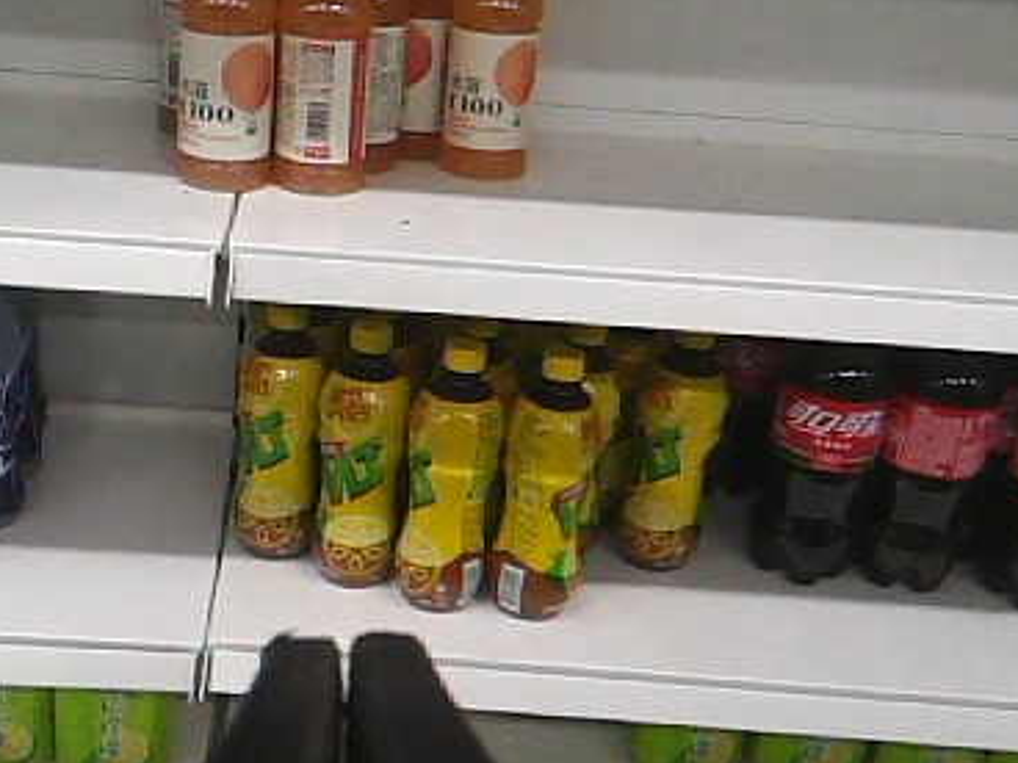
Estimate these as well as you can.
The yellow label seen at (549, 465) is approximately 2.2 in in width.
The yellow label seen at (549, 465) is at a depth of 37.6 in.
